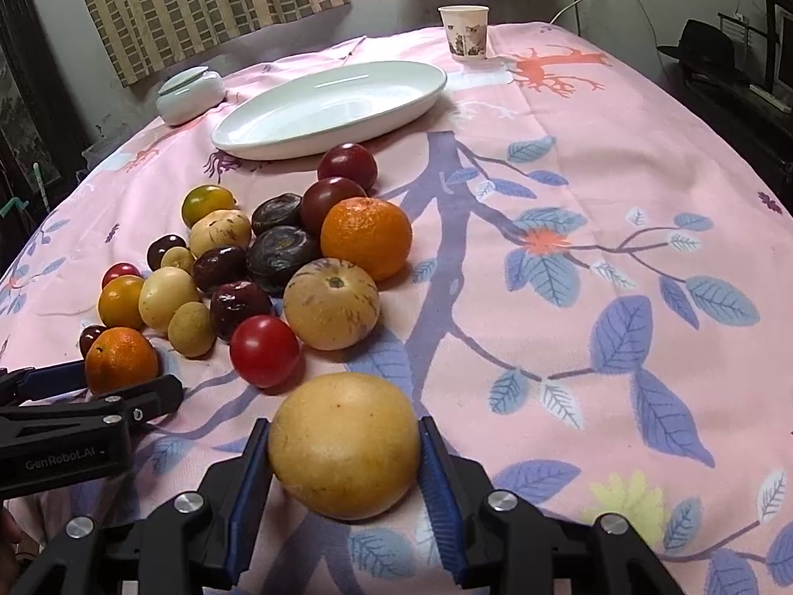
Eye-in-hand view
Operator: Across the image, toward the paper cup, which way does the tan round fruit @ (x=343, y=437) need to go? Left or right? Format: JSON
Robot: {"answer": "right"}
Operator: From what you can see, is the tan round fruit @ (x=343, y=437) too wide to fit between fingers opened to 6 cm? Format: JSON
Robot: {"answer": false}
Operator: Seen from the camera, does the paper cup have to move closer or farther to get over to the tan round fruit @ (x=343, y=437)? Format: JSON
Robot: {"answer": "closer"}
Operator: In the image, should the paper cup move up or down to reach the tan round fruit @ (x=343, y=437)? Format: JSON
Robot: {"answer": "down"}
